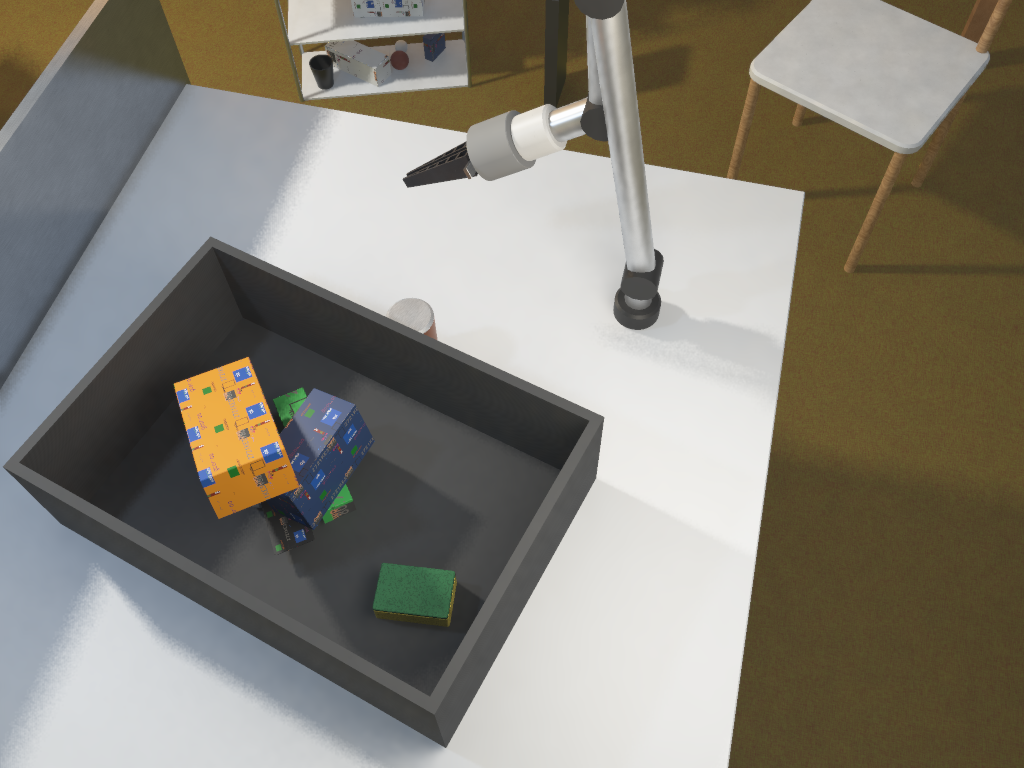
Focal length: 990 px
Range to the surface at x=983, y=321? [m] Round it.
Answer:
Roughly 2.5 m
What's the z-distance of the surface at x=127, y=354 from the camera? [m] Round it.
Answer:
Roughly 1.3 m
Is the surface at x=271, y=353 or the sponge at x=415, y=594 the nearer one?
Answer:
The sponge at x=415, y=594
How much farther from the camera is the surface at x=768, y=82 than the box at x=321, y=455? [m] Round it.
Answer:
Roughly 1.1 m
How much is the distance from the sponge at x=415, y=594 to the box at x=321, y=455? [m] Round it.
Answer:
Roughly 0.2 m
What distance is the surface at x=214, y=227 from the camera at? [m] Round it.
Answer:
Roughly 1.6 m
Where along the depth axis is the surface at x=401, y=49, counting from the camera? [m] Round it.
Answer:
Roughly 3.0 m
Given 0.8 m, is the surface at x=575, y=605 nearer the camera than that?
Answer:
No
